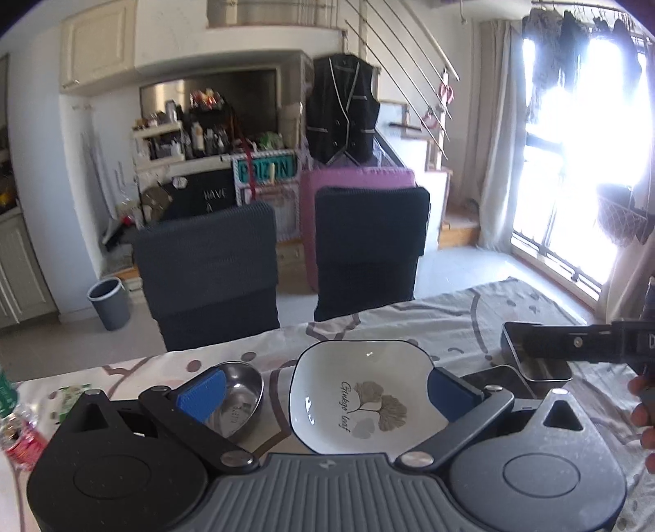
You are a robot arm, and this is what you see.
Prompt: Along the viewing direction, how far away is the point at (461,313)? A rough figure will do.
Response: 542 mm

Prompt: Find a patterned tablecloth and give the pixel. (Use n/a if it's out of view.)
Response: (458,323)

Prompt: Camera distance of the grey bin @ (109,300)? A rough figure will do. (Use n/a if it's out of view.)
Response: 1490 mm

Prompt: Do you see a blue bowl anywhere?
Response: no

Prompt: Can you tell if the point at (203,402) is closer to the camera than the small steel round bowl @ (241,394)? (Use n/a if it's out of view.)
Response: yes

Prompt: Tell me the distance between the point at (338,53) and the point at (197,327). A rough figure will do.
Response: 1694 mm

